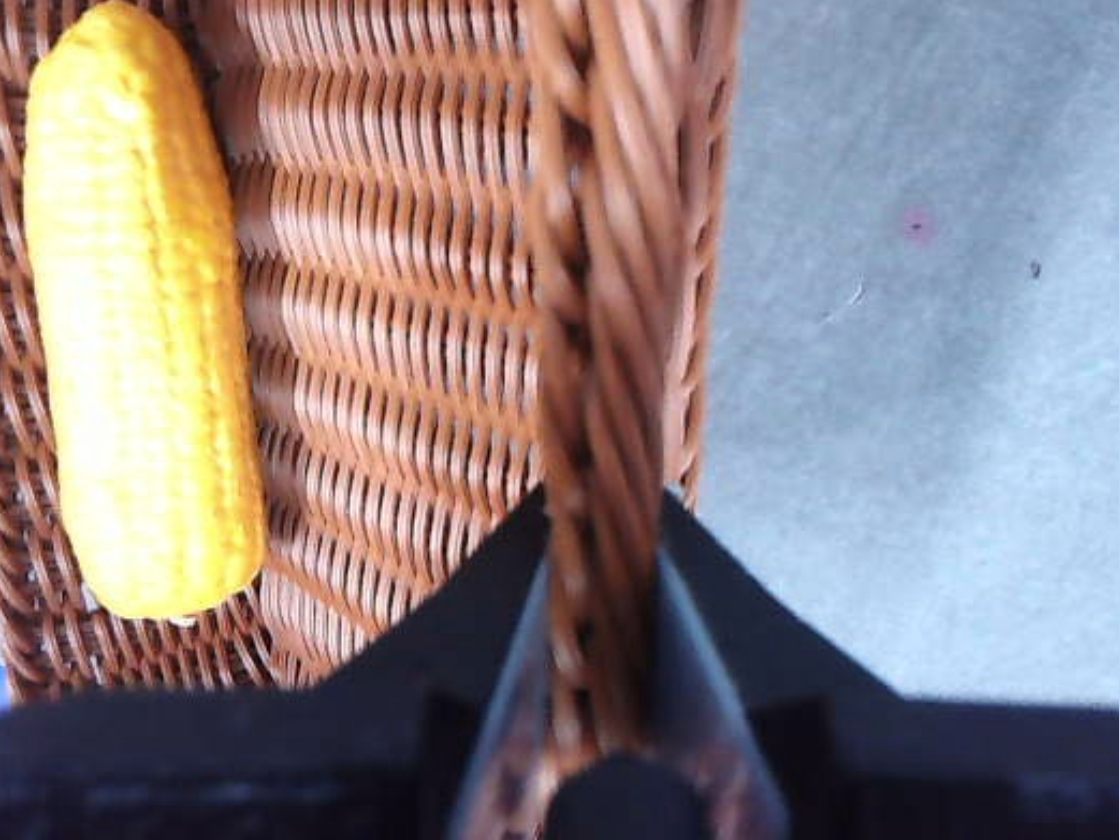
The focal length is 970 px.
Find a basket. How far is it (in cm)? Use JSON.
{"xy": [447, 175], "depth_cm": 18.9}
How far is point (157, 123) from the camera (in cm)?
21.2
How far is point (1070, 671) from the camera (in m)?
0.320
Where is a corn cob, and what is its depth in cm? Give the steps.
Pixel: (140, 314)
Opposite edges: (102, 3), (175, 622)
Size in the image = √((175 − 102)² + (622 − 3)²) = 623 px
True size ≈ 14.1 cm
Distance from the camera = focal length × true size ÷ size in the image = 970 × 14.1 ÷ 623 = 22.0 cm
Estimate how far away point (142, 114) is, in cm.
20.9
